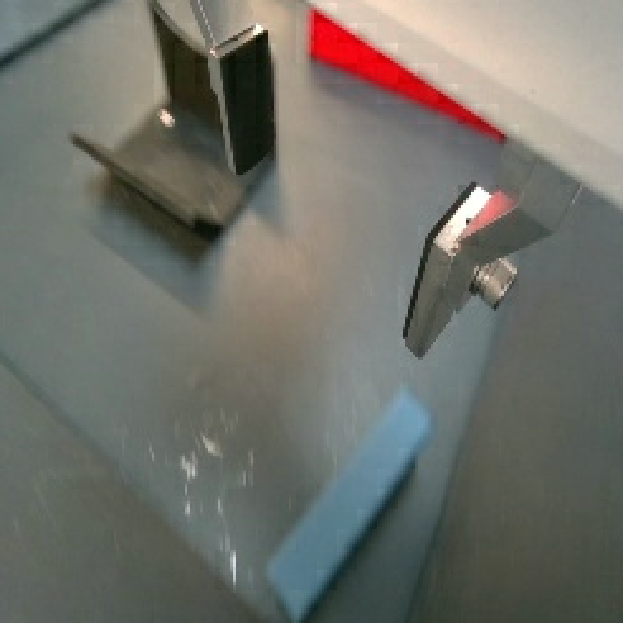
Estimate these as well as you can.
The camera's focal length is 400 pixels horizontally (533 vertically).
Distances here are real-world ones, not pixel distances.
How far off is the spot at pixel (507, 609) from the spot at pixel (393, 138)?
295 millimeters.

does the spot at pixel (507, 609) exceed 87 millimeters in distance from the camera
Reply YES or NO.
YES.

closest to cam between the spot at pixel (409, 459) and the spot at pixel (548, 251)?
The spot at pixel (409, 459).

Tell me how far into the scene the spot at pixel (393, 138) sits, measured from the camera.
369 millimeters.

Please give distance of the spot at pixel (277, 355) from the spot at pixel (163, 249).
113 millimeters.

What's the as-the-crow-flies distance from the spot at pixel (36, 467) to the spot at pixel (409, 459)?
191 millimeters.

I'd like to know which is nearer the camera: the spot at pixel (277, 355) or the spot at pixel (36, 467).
The spot at pixel (36, 467).

